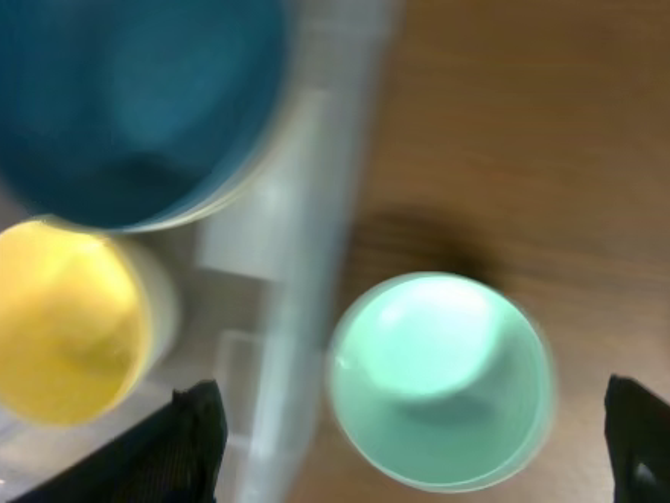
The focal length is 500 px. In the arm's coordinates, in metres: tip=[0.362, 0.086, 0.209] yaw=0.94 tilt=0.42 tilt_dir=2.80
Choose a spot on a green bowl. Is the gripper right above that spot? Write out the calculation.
Green bowl: at (442, 380)
Where the gripper would land: (446, 276)
Offset right in the image ≈ -0.004 m
Offset up in the image ≈ -0.070 m
Image right, in the arm's axes = (cos(yaw), sin(yaw)) = (cos(0.94), sin(0.94)) = (0.590, 0.808)
Image up, in the arm's axes = (-sin(yaw), cos(yaw)) = (-0.808, 0.590)
Move = offset right × image right + offset up × image up = -0.004 × (0.590, 0.808) + (-0.070) × (-0.808, 0.590) = (0.054, -0.045) m
Target = tip + move = (0.362, 0.086) + (0.054, -0.045) = (0.416, 0.041) m
Distance to move = √(0.054² + (-0.045)²) = 0.070 m
Lined up (within 0.02 m)? 0.070 ≥ 0.02, so no
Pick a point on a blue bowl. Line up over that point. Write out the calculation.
Blue bowl: at (127, 52)
Where the gripper would land: (446, 276)
Offset right in the image ≈ -0.204 m
Offset up in the image ≈ 0.138 m
Image right, in the arm's axes = (cos(yaw), sin(yaw)) = (cos(0.94), sin(0.94)) = (0.590, 0.808)
Image up, in the arm's axes = (-sin(yaw), cos(yaw)) = (-0.808, 0.590)
Move = offset right × image right + offset up × image up = -0.204 × (0.590, 0.808) + 0.138 × (-0.808, 0.590) = (-0.232, -0.083) m
Target = tip + move = (0.362, 0.086) + (-0.232, -0.083) = (0.130, 0.003) m
Distance to move = √((-0.232)² + (-0.083)²) = 0.246 m
Lined up already (within 0.02 m)? 0.246 ≥ 0.02, so no
